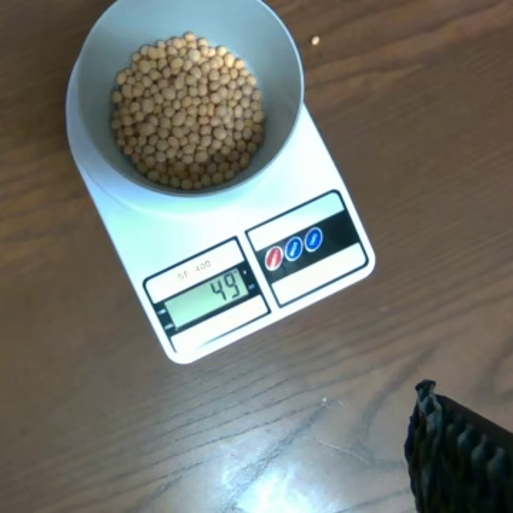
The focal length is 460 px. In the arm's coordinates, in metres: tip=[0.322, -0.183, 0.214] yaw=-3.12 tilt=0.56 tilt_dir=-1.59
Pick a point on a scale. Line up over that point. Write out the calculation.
Scale: pixel (235, 254)
Going straight down, the gripper lands at: (184, 342)
Gap right in the image: about 0.031 m
Gap up in the image: about 0.056 m
Image right, in the arm's axes = (cos(yaw), sin(yaw)) = (cos(-3.12), sin(-3.12)) = (-1.000, -0.022)
Image up, in the arm's axes = (-sin(yaw), cos(yaw)) = (0.022, -1.000)
Move = gap right * image right + gap up * image up = 0.031 * (-1.000, -0.022) + 0.056 * (0.022, -1.000) = (-0.030, -0.057) m
New position = tip + move = (0.322, -0.183) + (-0.030, -0.057) = (0.292, -0.240) m
Length of the move = sqrt((-0.030)^2 + (-0.057)^2) = 0.064 m
Lined up before moving (within 0.02 m)? 0.064 >= 0.02, so no
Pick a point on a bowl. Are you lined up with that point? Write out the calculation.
Bowl: pixel (238, 23)
Going straight down, the gripper lands at: (184, 342)
Gap right in the image: about 0.028 m
Gap up in the image: about 0.183 m
Image right, in the arm's axes = (cos(yaw), sin(yaw)) = (cos(-3.12), sin(-3.12)) = (-1.000, -0.022)
Image up, in the arm's axes = (-sin(yaw), cos(yaw)) = (0.022, -1.000)
Move = gap right * image right + gap up * image up = 0.028 * (-1.000, -0.022) + 0.183 * (0.022, -1.000) = (-0.024, -0.184) m
New position = tip + move = (0.322, -0.183) + (-0.024, -0.184) = (0.298, -0.367) m
Length of the move = sqrt((-0.024)^2 + (-0.184)^2) = 0.186 m
Lined up (within 0.02 m)? 0.186 >= 0.02, so no
